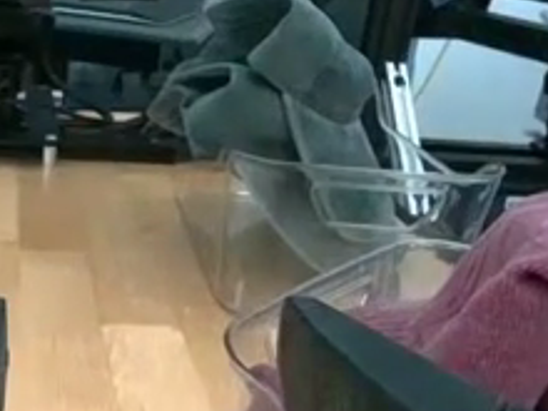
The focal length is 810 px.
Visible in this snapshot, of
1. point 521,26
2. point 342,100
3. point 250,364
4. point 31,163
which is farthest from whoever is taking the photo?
point 521,26

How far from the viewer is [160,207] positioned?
0.685 m

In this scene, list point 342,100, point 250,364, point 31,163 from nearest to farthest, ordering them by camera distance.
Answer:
1. point 250,364
2. point 342,100
3. point 31,163

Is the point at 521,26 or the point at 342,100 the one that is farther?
the point at 521,26

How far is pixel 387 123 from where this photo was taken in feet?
2.630

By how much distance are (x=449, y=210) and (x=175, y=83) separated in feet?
0.658

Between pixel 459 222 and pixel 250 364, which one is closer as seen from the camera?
pixel 250 364

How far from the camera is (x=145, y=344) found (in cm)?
47.6

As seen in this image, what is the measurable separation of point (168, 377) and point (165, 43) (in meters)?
0.771

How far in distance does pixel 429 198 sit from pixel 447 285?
0.367 meters

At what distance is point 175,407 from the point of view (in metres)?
0.423

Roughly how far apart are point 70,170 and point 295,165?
0.289 m

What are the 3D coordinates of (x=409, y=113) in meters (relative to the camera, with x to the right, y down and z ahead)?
(0.122, -0.087, 0.810)

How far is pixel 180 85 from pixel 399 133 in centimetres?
30.1

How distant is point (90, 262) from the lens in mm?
563

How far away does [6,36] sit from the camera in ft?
2.298

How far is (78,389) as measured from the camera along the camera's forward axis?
0.419 metres

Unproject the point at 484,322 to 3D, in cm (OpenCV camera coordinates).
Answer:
(4.1, 2.3, 17.7)

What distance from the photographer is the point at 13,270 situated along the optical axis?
0.533 meters

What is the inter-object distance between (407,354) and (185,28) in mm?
1139

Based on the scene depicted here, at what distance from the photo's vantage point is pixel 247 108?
509mm

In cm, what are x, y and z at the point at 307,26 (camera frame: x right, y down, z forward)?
(1.8, -10.8, 50.1)
